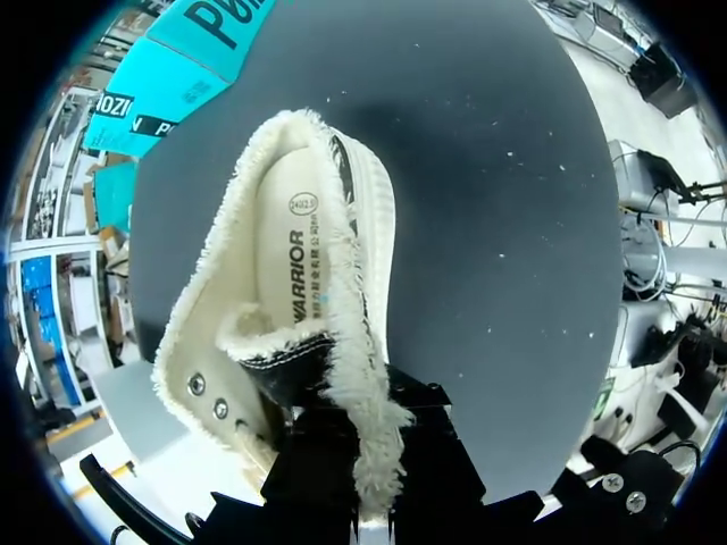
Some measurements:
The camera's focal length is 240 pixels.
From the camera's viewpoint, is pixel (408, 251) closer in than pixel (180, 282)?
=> yep
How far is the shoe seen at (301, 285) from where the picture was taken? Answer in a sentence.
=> The photo places the shoe seen at (301, 285) at a depth of 115 mm.
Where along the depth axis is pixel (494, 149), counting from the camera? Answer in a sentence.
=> The camera is separated from pixel (494, 149) by 130 mm.
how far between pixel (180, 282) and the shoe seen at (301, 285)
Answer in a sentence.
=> A straight line from pixel (180, 282) to the shoe seen at (301, 285) would be 217 mm long.
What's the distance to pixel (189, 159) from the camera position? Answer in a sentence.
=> The depth at pixel (189, 159) is 204 mm.
